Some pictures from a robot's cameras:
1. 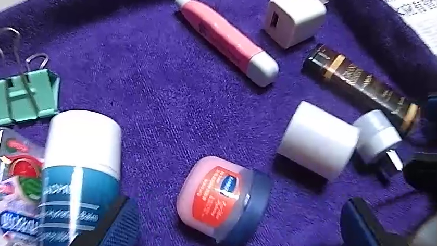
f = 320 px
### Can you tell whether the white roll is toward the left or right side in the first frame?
Right.

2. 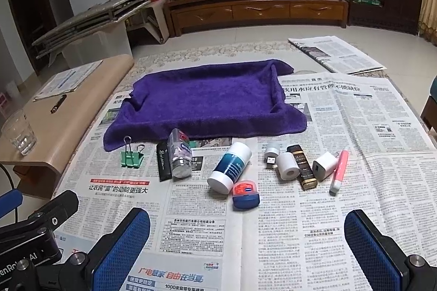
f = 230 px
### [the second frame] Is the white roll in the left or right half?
Right.

